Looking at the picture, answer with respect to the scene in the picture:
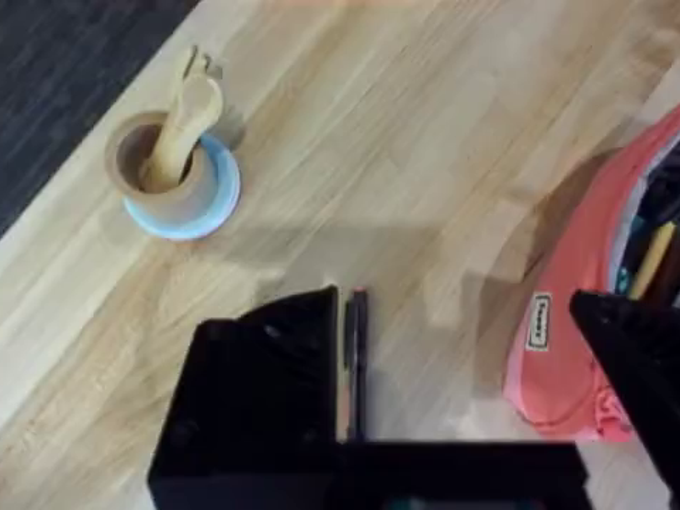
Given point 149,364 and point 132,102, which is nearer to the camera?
point 149,364

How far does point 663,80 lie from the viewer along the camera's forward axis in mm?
385

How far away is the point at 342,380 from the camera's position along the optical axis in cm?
35.2

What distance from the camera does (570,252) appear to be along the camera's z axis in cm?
31.6

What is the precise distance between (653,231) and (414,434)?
0.207 meters

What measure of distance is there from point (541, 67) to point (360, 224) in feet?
0.591

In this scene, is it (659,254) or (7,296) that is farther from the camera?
(7,296)

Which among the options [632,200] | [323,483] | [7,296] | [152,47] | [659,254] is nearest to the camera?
[323,483]

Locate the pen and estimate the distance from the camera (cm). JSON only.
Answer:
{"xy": [354, 353], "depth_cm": 34.9}

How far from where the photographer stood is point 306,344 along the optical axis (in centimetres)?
13.4

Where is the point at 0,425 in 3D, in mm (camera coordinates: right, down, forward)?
(-231, 116, 350)

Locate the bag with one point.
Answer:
(598, 284)

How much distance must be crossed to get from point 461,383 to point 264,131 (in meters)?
0.228

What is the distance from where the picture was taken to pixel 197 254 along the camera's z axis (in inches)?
14.40

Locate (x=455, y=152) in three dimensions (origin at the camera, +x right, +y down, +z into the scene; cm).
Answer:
(8.4, -7.5, 37.7)

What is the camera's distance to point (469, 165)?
375 millimetres

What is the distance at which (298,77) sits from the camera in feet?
1.258

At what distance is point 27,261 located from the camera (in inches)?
14.34

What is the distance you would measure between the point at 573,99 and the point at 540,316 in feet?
0.557

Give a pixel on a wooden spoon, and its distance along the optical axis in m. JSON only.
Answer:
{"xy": [173, 169], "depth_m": 0.310}
